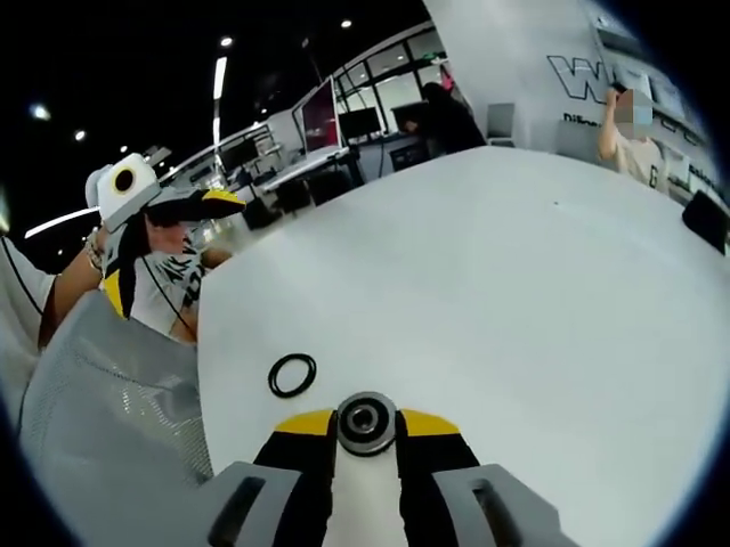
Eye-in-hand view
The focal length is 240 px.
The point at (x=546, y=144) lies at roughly 124.1 cm from the camera.
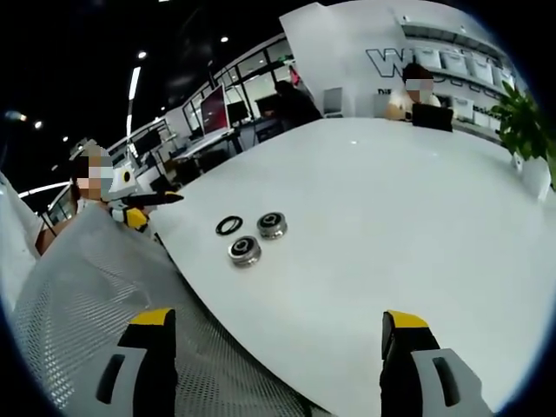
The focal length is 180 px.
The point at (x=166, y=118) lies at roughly 330.4 cm from the camera.
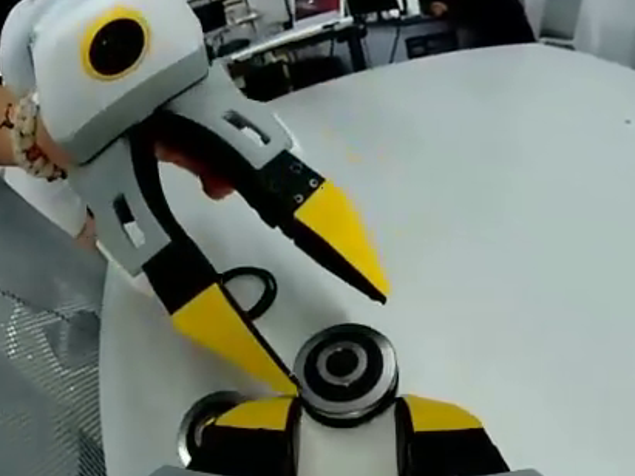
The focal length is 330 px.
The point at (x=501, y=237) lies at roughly 16.6 cm from the camera.
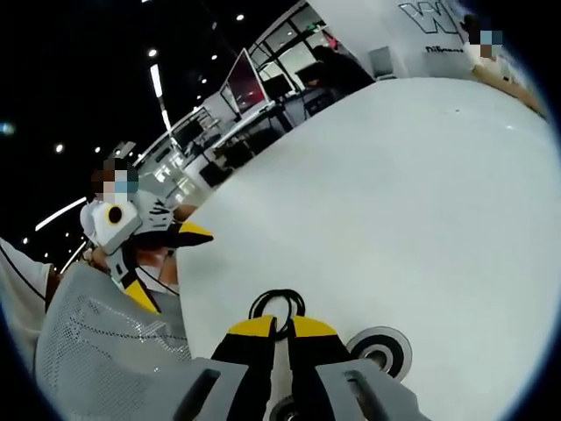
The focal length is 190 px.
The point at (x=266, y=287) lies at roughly 16.6 cm from the camera.
